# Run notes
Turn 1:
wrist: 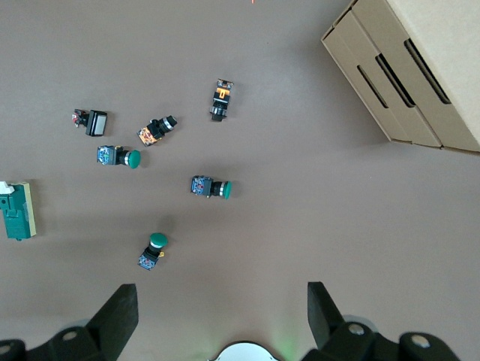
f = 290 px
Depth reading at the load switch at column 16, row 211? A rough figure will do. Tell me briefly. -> Close to 605 millimetres.
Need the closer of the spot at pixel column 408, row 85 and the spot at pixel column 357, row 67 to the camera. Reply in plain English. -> The spot at pixel column 408, row 85, by the look of it.
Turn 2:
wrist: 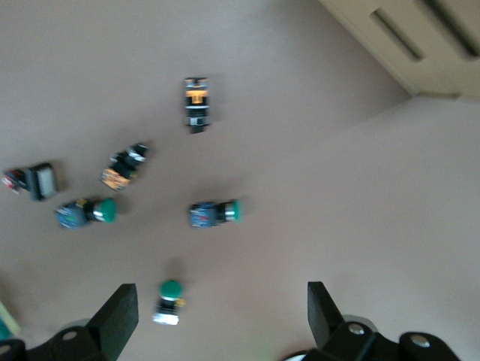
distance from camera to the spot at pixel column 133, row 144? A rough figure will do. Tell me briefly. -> Estimated at 436 millimetres.
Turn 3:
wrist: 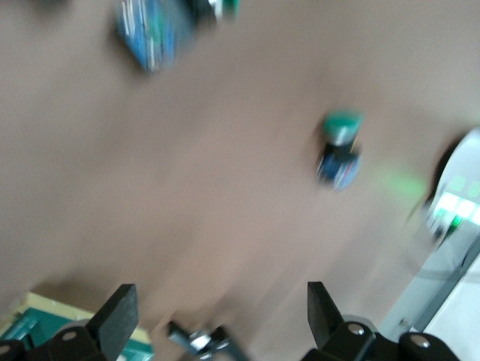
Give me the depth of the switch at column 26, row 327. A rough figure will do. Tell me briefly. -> Roughly 202 millimetres.
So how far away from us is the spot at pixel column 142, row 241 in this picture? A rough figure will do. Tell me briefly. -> Around 252 millimetres.
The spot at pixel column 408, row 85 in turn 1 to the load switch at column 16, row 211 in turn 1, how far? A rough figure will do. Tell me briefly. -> Just about 753 millimetres.
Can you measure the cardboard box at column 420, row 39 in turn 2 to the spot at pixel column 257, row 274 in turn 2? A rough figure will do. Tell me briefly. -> ~433 millimetres
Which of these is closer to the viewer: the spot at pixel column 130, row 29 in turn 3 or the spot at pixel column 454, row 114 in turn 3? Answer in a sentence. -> The spot at pixel column 130, row 29 in turn 3 sits closer.
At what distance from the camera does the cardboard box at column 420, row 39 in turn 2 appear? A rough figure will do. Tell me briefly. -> Roughly 320 millimetres from the viewpoint.
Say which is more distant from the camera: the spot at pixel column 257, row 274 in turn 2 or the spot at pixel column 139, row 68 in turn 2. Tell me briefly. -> The spot at pixel column 257, row 274 in turn 2.
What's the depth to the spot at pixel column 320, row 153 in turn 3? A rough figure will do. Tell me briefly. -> 329 millimetres or so.
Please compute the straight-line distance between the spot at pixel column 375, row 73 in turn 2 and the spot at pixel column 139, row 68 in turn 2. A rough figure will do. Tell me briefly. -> Somewhere around 349 millimetres.
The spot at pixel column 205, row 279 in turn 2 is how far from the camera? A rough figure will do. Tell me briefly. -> Somewhere near 533 millimetres.
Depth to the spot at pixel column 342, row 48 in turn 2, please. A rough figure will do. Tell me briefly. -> About 423 millimetres from the camera.
